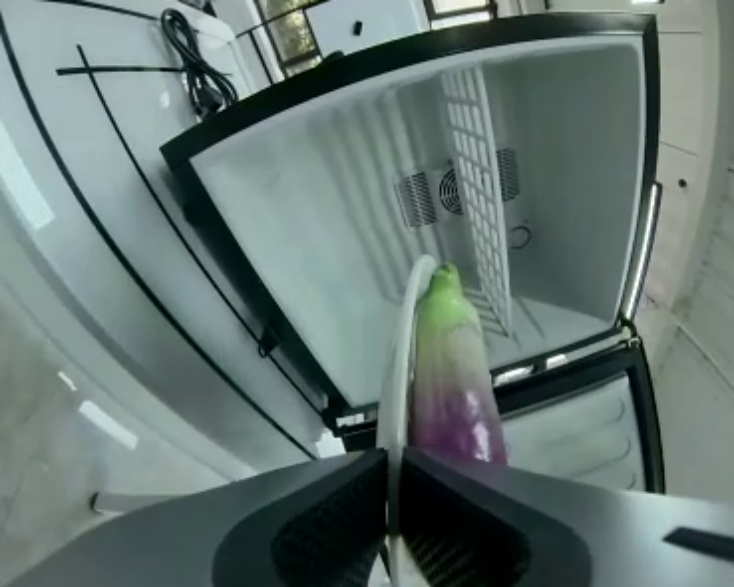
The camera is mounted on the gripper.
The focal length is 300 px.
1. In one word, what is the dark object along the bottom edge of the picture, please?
Gripper
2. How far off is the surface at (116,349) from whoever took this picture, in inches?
approx. 7 inches
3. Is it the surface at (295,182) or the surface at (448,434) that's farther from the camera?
the surface at (295,182)
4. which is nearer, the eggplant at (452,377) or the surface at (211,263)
the eggplant at (452,377)
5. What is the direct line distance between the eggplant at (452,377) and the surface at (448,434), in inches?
approx. 1 inch
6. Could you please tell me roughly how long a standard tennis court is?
A standard tennis court is about 23.8 metres (78 feet) long.
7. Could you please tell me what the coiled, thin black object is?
A power cable
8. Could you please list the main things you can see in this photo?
Open fridge, wire shelf, toy-like vegetable, white plate, cable, gripper
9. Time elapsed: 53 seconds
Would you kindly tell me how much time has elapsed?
53 seconds
